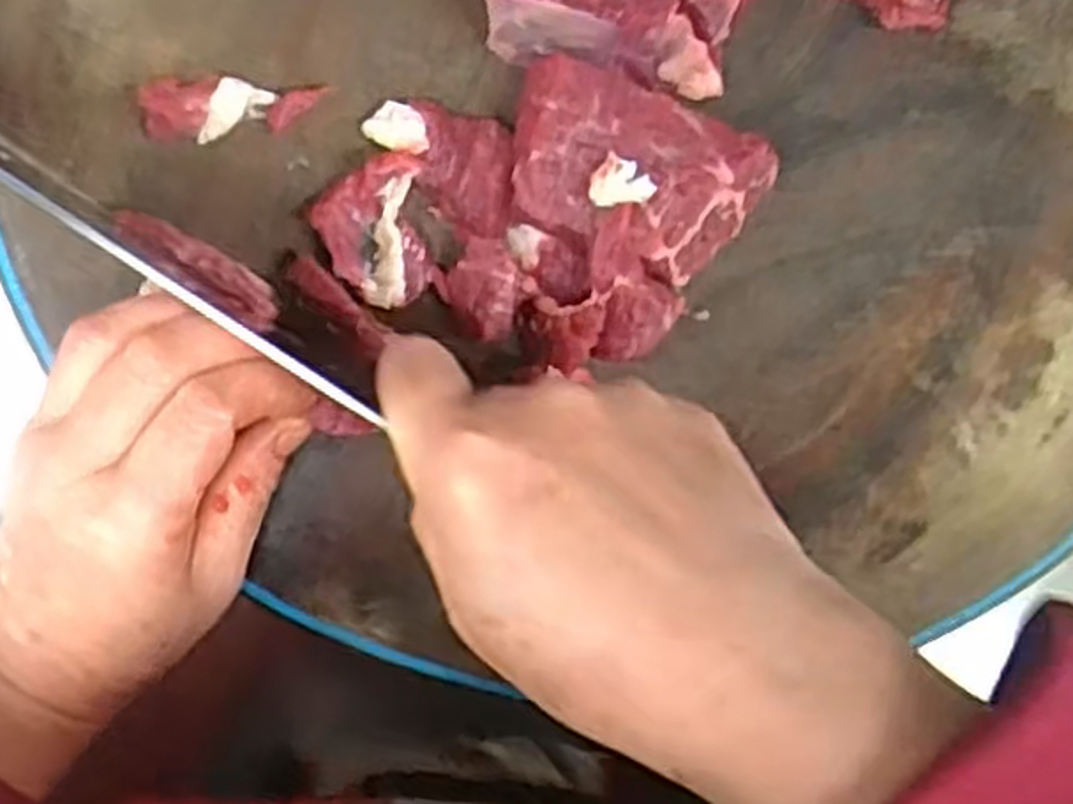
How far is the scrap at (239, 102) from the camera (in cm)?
33.9
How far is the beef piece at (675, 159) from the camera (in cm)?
33.9
